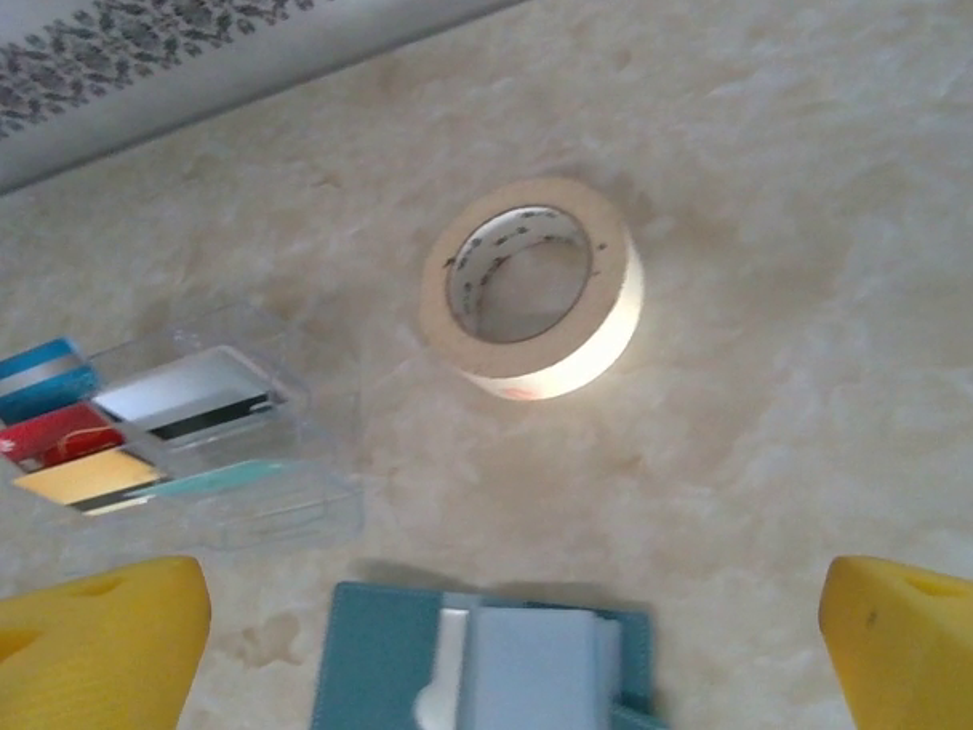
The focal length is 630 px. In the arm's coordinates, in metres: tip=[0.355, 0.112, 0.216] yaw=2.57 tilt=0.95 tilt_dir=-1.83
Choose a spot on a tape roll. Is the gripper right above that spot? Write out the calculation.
Tape roll: pixel (528, 213)
Spot straight below the gripper: (708, 624)
Gap right in the image ≈ -0.062 m
Gap up in the image ≈ 0.205 m
Image right, in the arm's axes = (cos(yaw), sin(yaw)) = (cos(2.57), sin(2.57)) = (-0.841, 0.541)
Image up, in the arm's axes = (-sin(yaw), cos(yaw)) = (-0.541, -0.841)
Move = gap right × image right + gap up × image up = -0.062 × (-0.841, 0.541) + 0.205 × (-0.541, -0.841) = (-0.059, -0.206) m
New position = tip + move = (0.355, 0.112) + (-0.059, -0.206) = (0.296, -0.094) m
Length of the move = √((-0.059)² + (-0.206)²) = 0.214 m
Lined up (within 0.02 m)? 0.214 ≥ 0.02, so no
